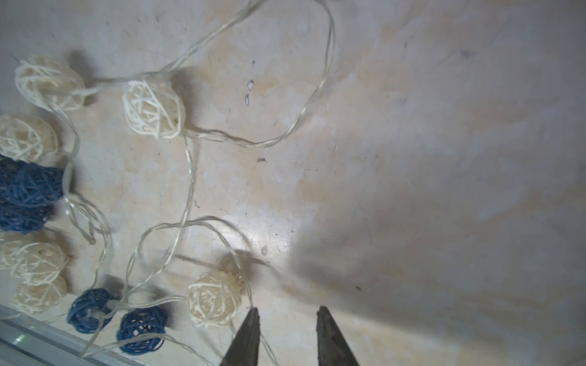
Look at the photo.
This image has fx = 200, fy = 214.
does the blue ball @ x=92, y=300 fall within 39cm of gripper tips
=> yep
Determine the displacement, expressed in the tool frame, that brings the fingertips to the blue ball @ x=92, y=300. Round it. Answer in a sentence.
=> In the end effector's own frame, reaching the blue ball @ x=92, y=300 takes a move of 15cm to the left, 4cm down and 4cm forward.
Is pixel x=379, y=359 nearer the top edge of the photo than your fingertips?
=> Nope.
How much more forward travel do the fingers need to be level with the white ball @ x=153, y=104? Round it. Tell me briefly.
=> About 4cm along the axis.
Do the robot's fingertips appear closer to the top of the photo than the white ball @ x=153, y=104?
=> Nope.
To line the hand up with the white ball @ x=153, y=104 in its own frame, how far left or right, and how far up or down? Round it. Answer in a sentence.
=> Move the gripper 6cm to the left and 8cm up.
